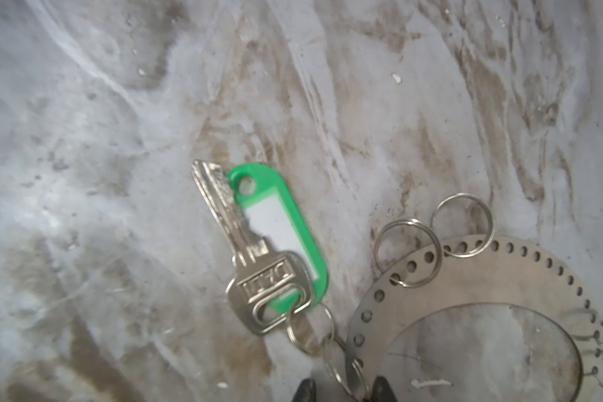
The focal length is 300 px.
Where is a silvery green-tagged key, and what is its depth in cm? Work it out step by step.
Location: (269, 272)
Edge pixels: (194, 162), (276, 297)
Apparent size = sqrt((276 - 194)^2 + (297 - 162)^2) = 158 px
Real size ≈ 4.7 cm
Distance from the camera = focal length * real size / apparent size = 300 * 4.7 / 158 = 8.9 cm
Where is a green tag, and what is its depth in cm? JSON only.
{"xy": [269, 208], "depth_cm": 9.6}
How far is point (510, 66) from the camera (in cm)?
13.0
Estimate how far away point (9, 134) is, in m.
0.077
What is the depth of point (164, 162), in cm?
8.8
